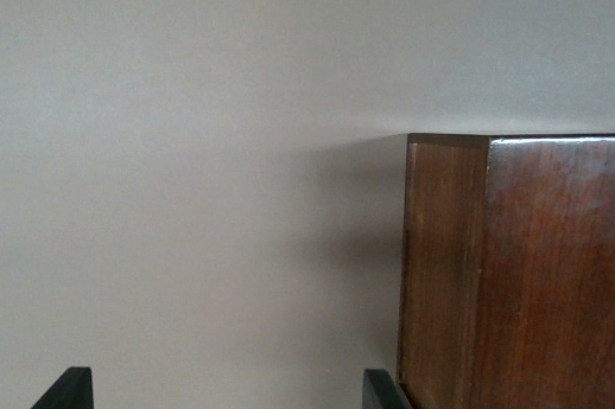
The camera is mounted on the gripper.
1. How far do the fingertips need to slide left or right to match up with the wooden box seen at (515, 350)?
0.237 m to the right, approximately.
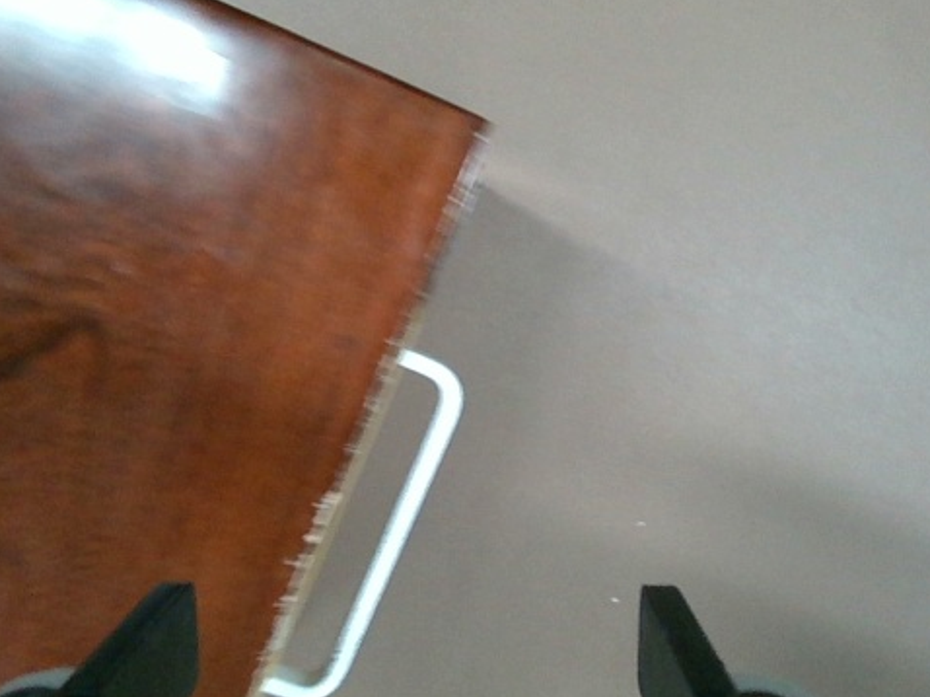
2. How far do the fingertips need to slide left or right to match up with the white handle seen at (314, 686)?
0.091 m to the left, approximately.
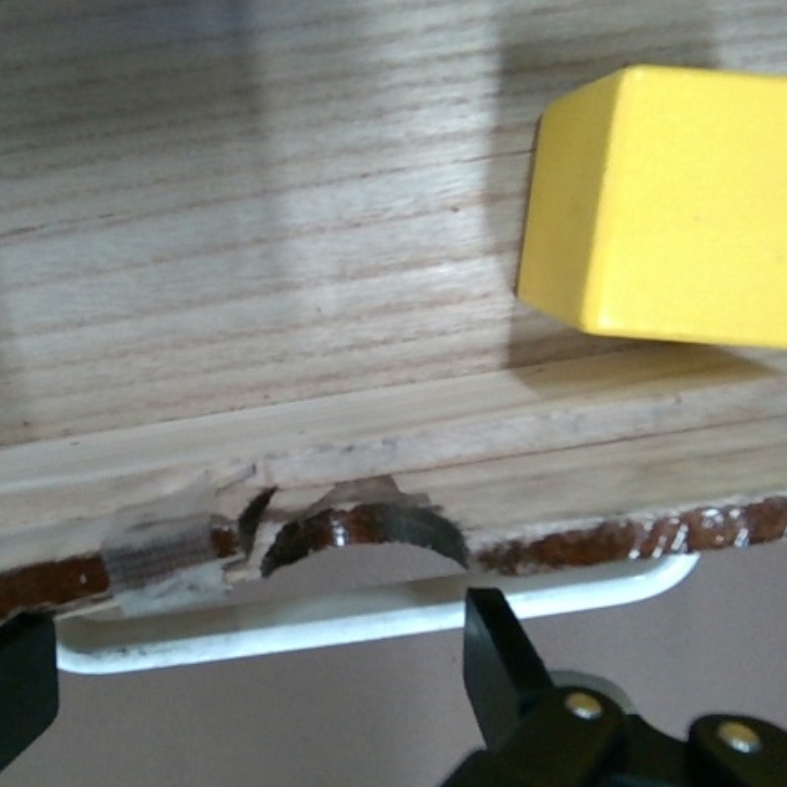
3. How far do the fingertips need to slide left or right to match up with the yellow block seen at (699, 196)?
0.084 m to the right, approximately.
